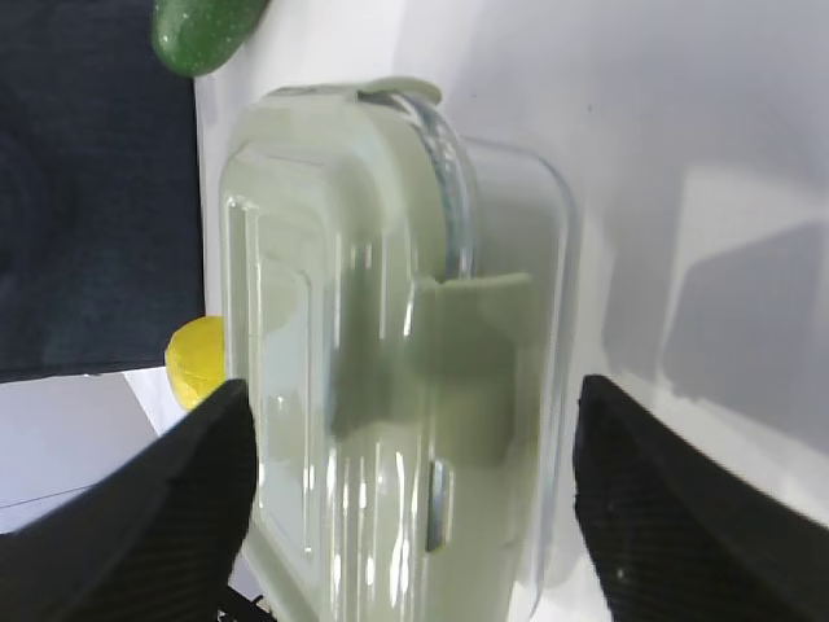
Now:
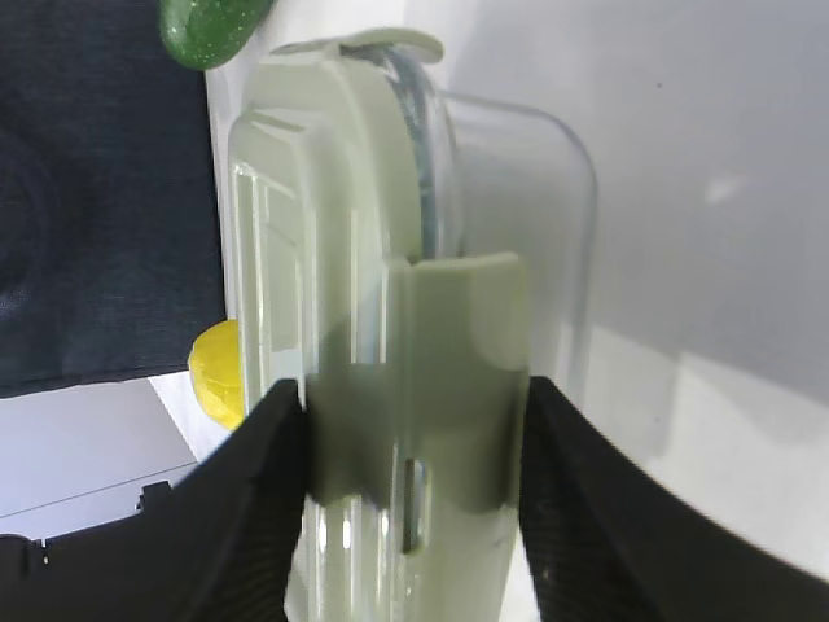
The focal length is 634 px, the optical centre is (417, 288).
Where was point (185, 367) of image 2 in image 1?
[162, 362]
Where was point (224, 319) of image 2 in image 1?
[203, 315]
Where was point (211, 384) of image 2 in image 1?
[187, 376]
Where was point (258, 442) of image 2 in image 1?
on the gripper
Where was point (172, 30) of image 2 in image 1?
[164, 38]
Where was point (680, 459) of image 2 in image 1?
hidden
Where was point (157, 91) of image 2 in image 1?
[147, 95]
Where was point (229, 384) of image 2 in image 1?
[205, 376]
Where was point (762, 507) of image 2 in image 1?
hidden
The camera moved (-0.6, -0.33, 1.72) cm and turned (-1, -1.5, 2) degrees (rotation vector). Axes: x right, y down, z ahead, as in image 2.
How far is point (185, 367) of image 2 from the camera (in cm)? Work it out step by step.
Same point in image 1: (162, 362)
Lens distortion: small
With the camera's turn undone = (162, 362) rotated by (1, 1.5, -2) degrees = (184, 359)
Shift in y = 359 - 367 = -8 px, too small to triangulate
Estimated depth: about 41.3 cm
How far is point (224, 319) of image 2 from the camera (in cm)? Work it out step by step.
Same point in image 1: (203, 315)
Lens distortion: small
With the camera's turn undone = (203, 315) rotated by (1, 1.5, -2) degrees = (222, 311)
Shift in y = 311 - 319 = -8 px, too small to triangulate
Estimated depth: about 41.7 cm
